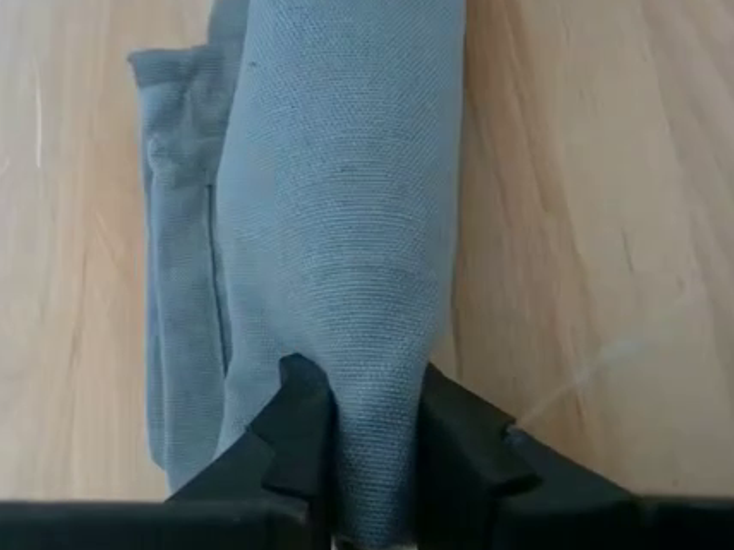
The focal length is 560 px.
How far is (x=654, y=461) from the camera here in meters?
0.10

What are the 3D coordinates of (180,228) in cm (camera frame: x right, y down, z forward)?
(-4.4, -1.1, 12.7)

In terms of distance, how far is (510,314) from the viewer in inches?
4.58

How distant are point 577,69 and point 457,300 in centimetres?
5.8

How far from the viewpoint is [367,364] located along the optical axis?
3.47 inches

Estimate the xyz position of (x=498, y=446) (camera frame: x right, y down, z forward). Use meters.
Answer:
(0.016, 0.021, 0.070)

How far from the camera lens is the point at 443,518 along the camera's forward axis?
7.3 centimetres

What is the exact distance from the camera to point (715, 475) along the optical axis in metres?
0.10

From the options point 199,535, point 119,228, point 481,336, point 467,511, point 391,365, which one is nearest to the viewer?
point 199,535

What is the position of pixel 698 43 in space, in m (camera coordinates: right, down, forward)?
(0.069, -0.049, 0.126)

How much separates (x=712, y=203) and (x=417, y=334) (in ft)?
0.22

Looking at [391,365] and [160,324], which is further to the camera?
[160,324]

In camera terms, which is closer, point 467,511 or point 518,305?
point 467,511

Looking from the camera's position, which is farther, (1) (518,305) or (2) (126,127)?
(2) (126,127)

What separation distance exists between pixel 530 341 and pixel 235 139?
0.238 feet

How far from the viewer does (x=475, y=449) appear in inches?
2.70

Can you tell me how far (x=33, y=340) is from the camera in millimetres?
133

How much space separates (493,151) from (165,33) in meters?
0.10

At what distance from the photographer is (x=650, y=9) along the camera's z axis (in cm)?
13.0

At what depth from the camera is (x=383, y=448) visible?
0.08 meters

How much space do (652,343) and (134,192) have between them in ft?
0.41

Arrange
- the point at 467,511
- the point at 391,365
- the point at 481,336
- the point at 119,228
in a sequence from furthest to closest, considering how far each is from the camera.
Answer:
1. the point at 119,228
2. the point at 481,336
3. the point at 391,365
4. the point at 467,511

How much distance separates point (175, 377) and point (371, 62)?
7.6 cm
